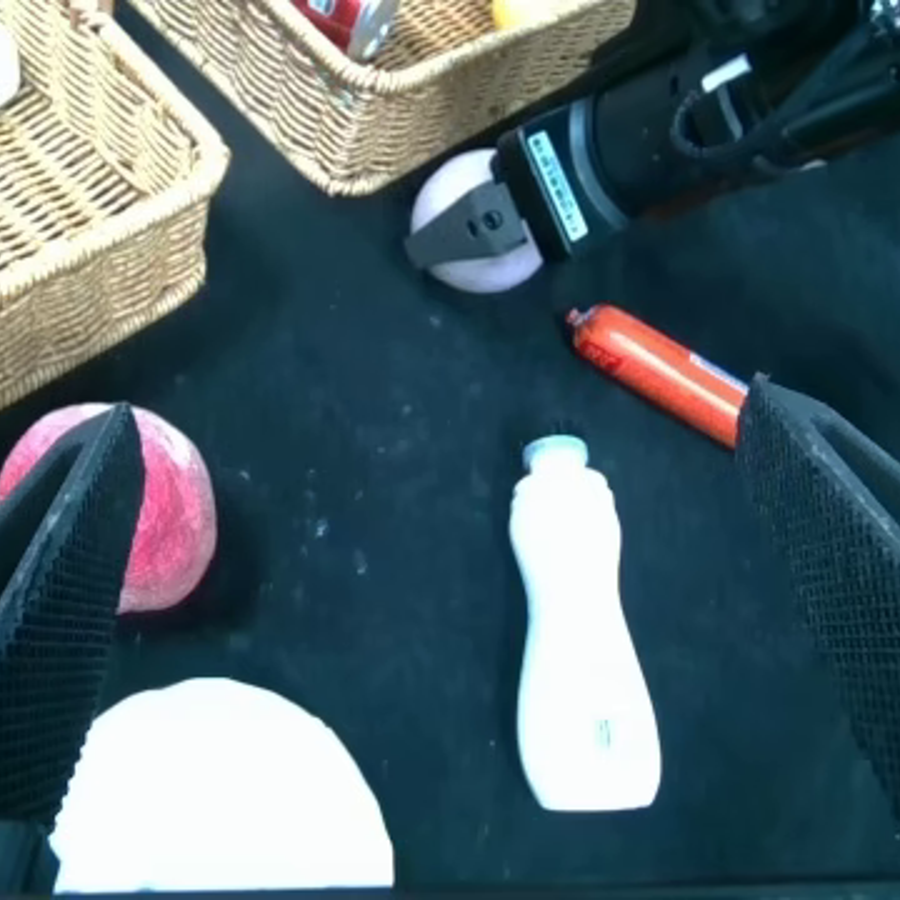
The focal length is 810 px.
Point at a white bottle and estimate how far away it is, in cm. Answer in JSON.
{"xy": [586, 716], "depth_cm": 26.7}
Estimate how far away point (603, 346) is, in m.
0.369
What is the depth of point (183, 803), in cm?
23.0
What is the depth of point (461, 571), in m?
0.315
